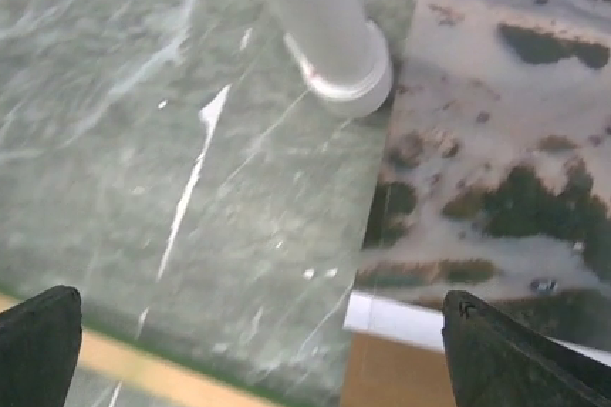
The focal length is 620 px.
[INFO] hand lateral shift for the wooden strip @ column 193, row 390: left by 3.4 cm
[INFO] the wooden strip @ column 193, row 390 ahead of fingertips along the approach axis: 3.9 cm
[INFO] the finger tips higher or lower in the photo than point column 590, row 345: higher
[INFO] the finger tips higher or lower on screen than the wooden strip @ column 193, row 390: higher
